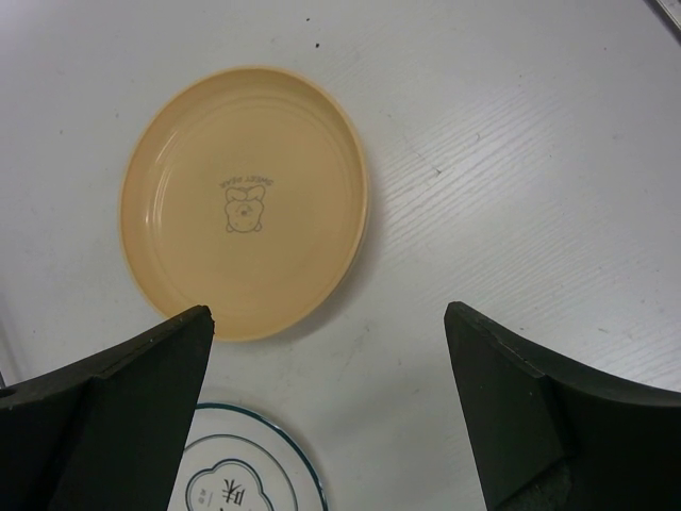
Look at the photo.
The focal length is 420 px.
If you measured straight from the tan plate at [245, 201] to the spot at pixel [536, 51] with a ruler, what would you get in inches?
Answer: Roughly 9.2 inches
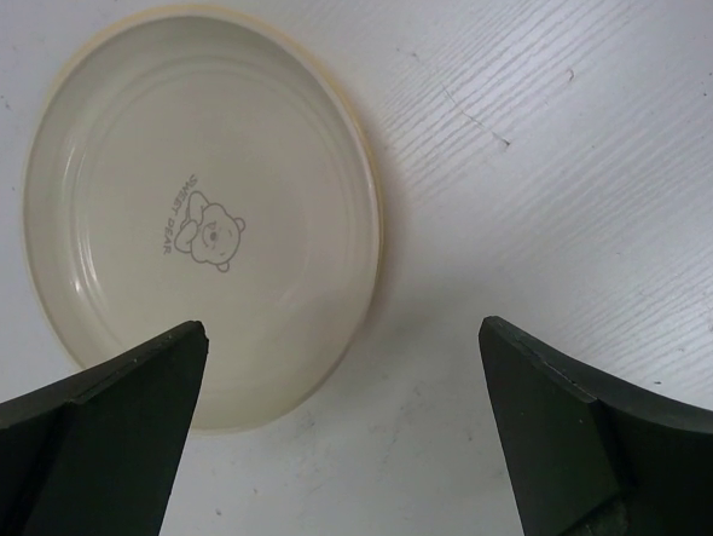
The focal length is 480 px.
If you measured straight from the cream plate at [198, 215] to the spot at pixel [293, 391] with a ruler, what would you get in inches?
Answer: Roughly 3.8 inches
